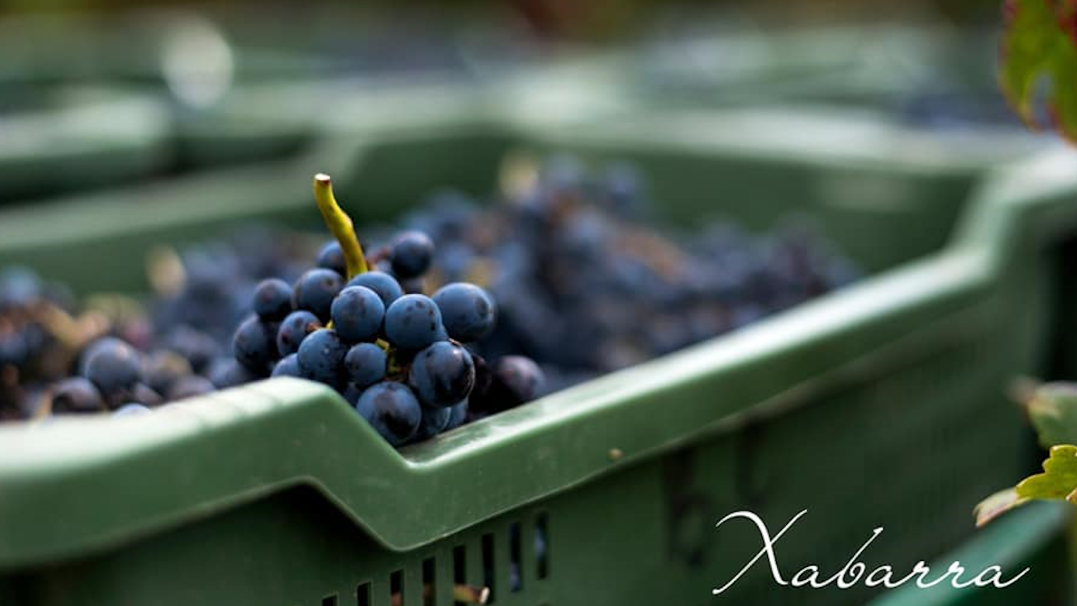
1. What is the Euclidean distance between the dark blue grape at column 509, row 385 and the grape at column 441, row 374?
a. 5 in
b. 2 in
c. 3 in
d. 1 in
b.
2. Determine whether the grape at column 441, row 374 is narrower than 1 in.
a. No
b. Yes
b.
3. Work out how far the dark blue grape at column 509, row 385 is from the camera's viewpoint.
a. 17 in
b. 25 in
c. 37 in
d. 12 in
a.
